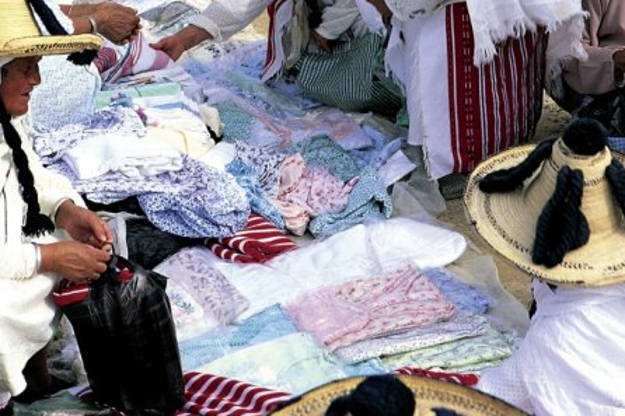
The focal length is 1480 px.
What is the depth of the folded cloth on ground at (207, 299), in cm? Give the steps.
Edges: (188, 248), (216, 328)
Actual span ≈ 26.3 cm
Span in pixels = √((216 - 188)² + (328 - 248)²) = 85 px
Distance from the camera = focal length · actual span / span in pixels = 1480 · 26.3 / 85 = 457.9 cm
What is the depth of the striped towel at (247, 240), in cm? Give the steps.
Edges: (205, 243), (297, 243)
Actual span ≈ 30.2 cm
Span in pixels = 297 - 205 = 92 px
Distance from the camera = focal length · actual span / span in pixels = 1480 · 30.2 / 92 = 485.8 cm
